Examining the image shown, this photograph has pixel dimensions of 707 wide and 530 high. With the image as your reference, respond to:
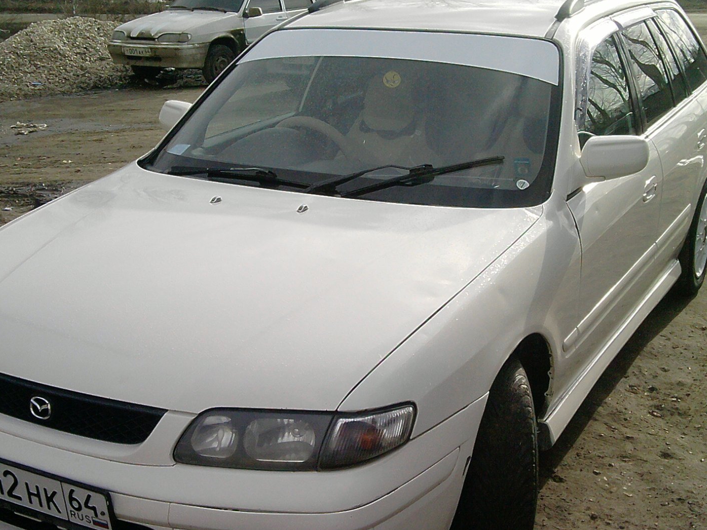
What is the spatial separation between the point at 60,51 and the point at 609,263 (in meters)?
13.5

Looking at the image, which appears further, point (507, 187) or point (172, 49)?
point (172, 49)

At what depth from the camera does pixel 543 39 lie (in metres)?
3.26

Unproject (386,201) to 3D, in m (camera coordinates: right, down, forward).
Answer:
(0.11, -0.21, 2.85)

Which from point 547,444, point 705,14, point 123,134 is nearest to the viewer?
point 547,444

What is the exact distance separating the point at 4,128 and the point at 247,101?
7.74 meters

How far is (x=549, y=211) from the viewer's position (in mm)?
2814

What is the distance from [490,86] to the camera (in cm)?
314

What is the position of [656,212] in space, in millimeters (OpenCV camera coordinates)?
(1326, -229, 3801)

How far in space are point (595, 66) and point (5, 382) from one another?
2.49m

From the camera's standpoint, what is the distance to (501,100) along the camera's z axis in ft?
10.2

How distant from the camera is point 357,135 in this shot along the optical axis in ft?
10.4

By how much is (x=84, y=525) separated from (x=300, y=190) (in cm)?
139

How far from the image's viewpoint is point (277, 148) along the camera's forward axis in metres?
3.24

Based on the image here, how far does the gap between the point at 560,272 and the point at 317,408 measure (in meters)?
1.15

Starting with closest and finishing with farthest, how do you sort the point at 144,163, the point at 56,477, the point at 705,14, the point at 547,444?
the point at 56,477, the point at 547,444, the point at 144,163, the point at 705,14

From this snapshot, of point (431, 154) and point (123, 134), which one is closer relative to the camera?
point (431, 154)

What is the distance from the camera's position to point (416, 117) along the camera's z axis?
10.3ft

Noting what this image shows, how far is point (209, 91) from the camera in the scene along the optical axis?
3.71m

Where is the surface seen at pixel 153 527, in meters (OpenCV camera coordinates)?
(-0.46, 0.60, 1.93)

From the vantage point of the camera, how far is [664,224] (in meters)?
4.00

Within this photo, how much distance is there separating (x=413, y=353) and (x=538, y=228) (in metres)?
0.84

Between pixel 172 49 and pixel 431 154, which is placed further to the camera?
pixel 172 49
